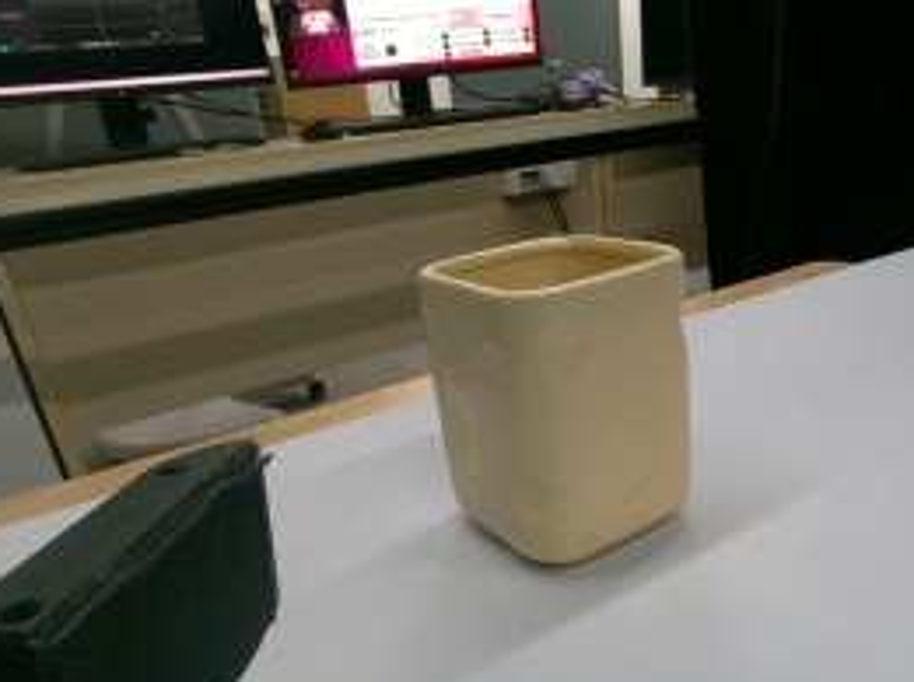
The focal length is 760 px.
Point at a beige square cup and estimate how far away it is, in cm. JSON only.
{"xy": [551, 309], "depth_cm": 24.3}
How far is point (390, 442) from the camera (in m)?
0.414
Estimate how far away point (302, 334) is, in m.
1.449
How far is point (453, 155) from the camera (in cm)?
117.2
